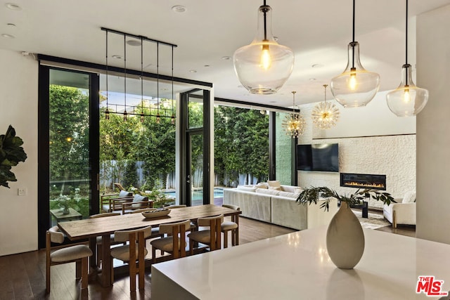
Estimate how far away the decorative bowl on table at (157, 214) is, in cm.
397.3
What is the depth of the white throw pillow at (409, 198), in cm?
664.8
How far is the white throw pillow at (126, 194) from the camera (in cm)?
696.9
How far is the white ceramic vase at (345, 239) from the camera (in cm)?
164.5
